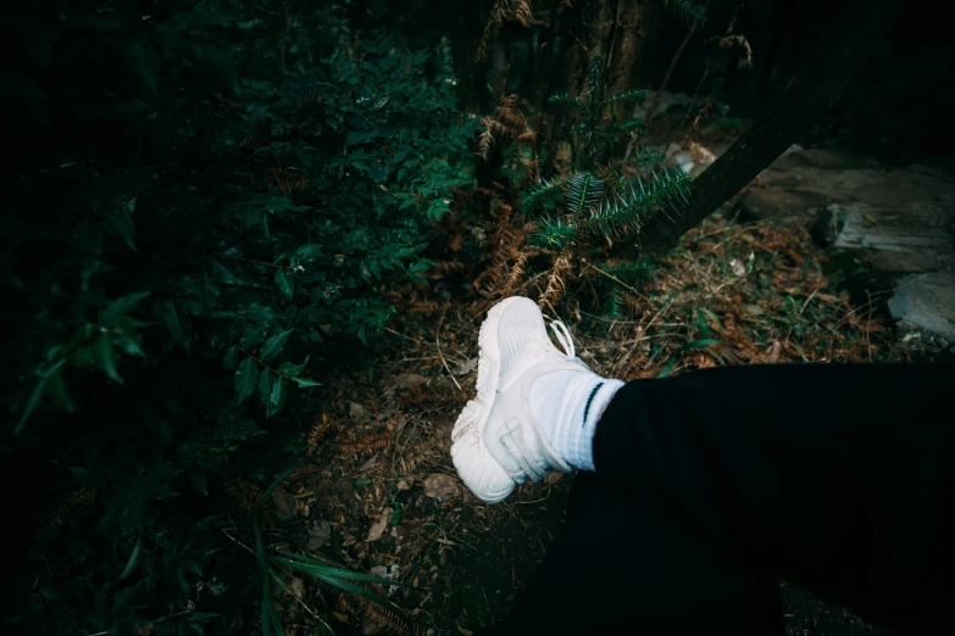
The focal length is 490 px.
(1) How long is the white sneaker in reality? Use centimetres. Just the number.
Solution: 27.8
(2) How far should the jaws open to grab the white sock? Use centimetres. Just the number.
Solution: 8.1
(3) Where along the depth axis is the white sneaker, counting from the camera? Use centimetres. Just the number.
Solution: 64.6
